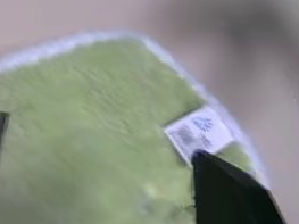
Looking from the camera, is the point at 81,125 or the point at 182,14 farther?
the point at 182,14

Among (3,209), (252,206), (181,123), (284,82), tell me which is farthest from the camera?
(284,82)

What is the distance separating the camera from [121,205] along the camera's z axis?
0.787ft

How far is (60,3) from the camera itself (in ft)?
0.975

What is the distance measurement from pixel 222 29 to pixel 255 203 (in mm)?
315

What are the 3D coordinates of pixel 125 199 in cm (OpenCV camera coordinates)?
(-1.3, 4.7, 24.4)

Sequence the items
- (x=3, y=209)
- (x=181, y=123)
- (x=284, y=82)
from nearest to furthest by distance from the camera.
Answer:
(x=3, y=209), (x=181, y=123), (x=284, y=82)

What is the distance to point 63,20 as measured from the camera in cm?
29.3

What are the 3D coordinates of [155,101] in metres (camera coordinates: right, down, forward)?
(0.003, -0.006, 0.281)

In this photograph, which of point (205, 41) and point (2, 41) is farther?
point (205, 41)

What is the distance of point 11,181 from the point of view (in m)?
0.205

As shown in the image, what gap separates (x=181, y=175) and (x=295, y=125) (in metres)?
0.172

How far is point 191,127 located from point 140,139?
0.040 meters

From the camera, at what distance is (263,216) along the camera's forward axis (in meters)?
0.100

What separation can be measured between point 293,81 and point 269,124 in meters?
0.072

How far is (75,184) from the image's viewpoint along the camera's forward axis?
0.227m

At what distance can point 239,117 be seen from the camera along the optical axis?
36.5 centimetres

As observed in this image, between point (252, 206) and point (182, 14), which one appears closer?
point (252, 206)

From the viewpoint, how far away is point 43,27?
27.9 centimetres

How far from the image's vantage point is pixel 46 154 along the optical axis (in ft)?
0.733

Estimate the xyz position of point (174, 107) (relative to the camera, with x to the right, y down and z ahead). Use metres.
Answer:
(0.015, -0.003, 0.289)

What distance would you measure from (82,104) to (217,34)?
18.4 centimetres

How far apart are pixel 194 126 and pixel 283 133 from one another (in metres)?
0.131
